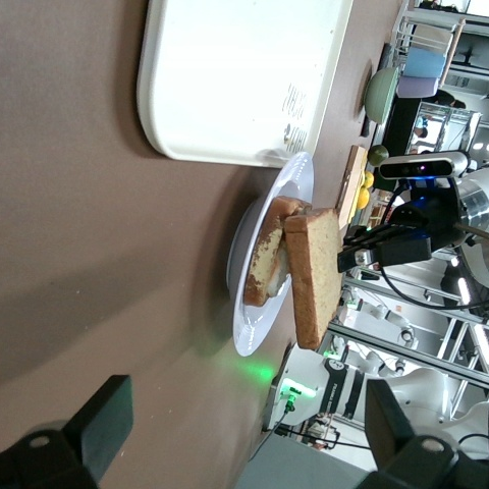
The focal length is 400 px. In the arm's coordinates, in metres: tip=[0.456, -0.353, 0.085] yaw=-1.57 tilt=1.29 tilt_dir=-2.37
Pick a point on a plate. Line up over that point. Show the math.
Plate: at (245, 336)
Where the gripper would land: (69, 326)
Error right in the image: about 0.114 m
Error up in the image: about -0.184 m
Image right, in the arm's axes = (cos(yaw), sin(yaw)) = (cos(-1.57), sin(-1.57)) = (0.001, -1.000)
Image up, in the arm's axes = (-sin(yaw), cos(yaw)) = (1.000, 0.001)
Move = error right * image right + error up * image up = 0.114 * (0.001, -1.000) + (-0.184) * (1.000, 0.001) = (-0.184, -0.114) m
New position = tip + move = (0.456, -0.353) + (-0.184, -0.114) = (0.272, -0.467) m
Length of the move = sqrt((-0.184)^2 + (-0.114)^2) = 0.216 m
Lined up before moving (within 0.02 m)? 0.216 >= 0.02, so no
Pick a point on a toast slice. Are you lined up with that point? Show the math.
Toast slice: at (313, 238)
Where the gripper would land: (69, 326)
Error right in the image: about 0.172 m
Error up in the image: about -0.084 m (measured in the arm's xy plane; from this camera angle, the point appears above the landing spot)
Image right, in the arm's axes = (cos(yaw), sin(yaw)) = (cos(-1.57), sin(-1.57)) = (0.001, -1.000)
Image up, in the arm's axes = (-sin(yaw), cos(yaw)) = (1.000, 0.001)
Move = error right * image right + error up * image up = 0.172 * (0.001, -1.000) + (-0.084) * (1.000, 0.001) = (-0.084, -0.172) m
New position = tip + move = (0.456, -0.353) + (-0.084, -0.172) = (0.372, -0.525) m
Length of the move = sqrt((-0.084)^2 + (-0.172)^2) = 0.191 m
Lined up (within 0.02 m)? 0.191 >= 0.02, so no
